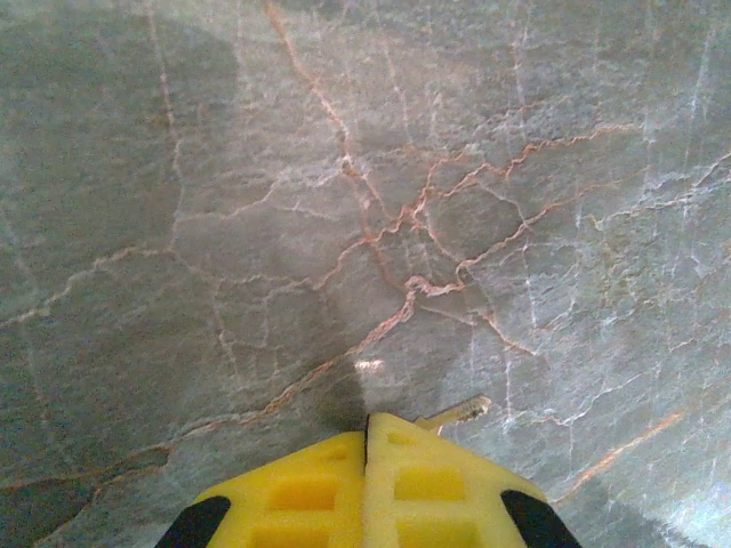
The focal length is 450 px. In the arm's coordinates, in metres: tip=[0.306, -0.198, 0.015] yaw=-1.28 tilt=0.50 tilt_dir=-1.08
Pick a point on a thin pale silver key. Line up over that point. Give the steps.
Thin pale silver key: at (463, 409)
Where the gripper would land: (357, 430)
Gap right in the image ~ 0.028 m
Gap up in the image ~ -0.004 m
Image right, in the arm's axes = (cos(yaw), sin(yaw)) = (cos(-1.28), sin(-1.28)) = (0.287, -0.958)
Image up, in the arm's axes = (-sin(yaw), cos(yaw)) = (0.958, 0.287)
Move = gap right * image right + gap up * image up = 0.028 * (0.287, -0.958) + (-0.004) * (0.958, 0.287) = (0.004, -0.028) m
Goal = tip + move = (0.306, -0.198) + (0.004, -0.028) = (0.310, -0.226) m
Length of the move = sqrt(0.004**2 + (-0.028)**2) = 0.028 m
Lined up already (within 0.02 m)? 0.028 >= 0.02, so no
